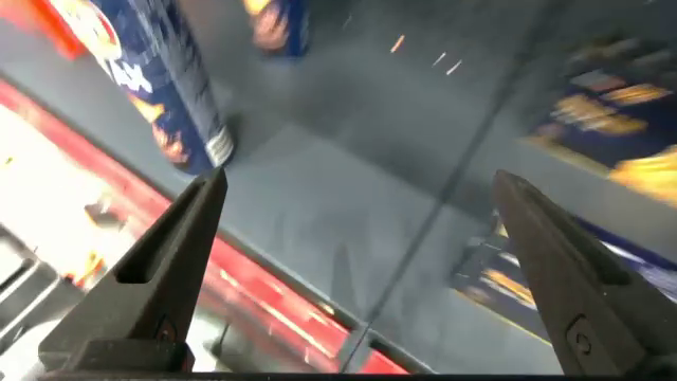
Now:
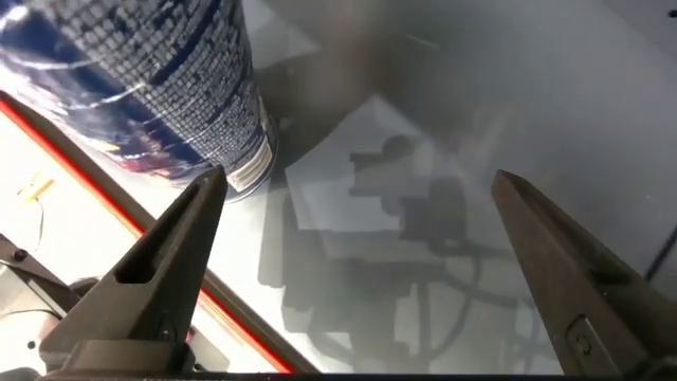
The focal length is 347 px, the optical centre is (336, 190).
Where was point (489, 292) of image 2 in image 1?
[356, 193]
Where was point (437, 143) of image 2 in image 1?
[318, 118]
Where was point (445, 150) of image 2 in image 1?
[324, 121]
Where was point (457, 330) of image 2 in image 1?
[337, 216]
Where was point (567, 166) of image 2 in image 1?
[402, 120]
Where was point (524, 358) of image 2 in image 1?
[383, 227]
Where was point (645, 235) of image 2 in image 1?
[460, 152]
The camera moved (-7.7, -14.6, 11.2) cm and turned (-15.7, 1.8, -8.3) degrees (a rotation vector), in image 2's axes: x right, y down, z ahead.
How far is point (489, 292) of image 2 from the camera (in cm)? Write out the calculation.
Match in image 1: (356, 193)
Lens distortion: small
Corrected for the turn = (356, 193) rotated by (15.7, -1.8, 8.3) degrees = (352, 98)
Disparity in y = 98 - 292 = -194 px
Pixels from centre = 98 - 190 = -92 px
Depth = (focal length * move down - pixels from centre * move ahead) / disparity = (347 * (-14.6) - (-92) * 11.2) / (-194) = (-5066.2 - (-1030.4)) / (-194) = -4035.8 / (-194) = 20.8 cm
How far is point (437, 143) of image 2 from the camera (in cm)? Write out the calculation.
Match in image 1: (318, 118)
Lens distortion: small
Corrected for the turn = (318, 118) rotated by (15.7, -1.8, 8.3) degrees = (324, 7)
Disparity in y = 7 - 143 = -136 px
Pixels from centre = 7 - 190 = -183 px
Depth = (focal length * move down - pixels from centre * move ahead) / disparity = (347 * (-14.6) - (-183) * 11.2) / (-136) = (-5066.2 - (-2049.6)) / (-136) = -3016.6 / (-136) = 22.2 cm
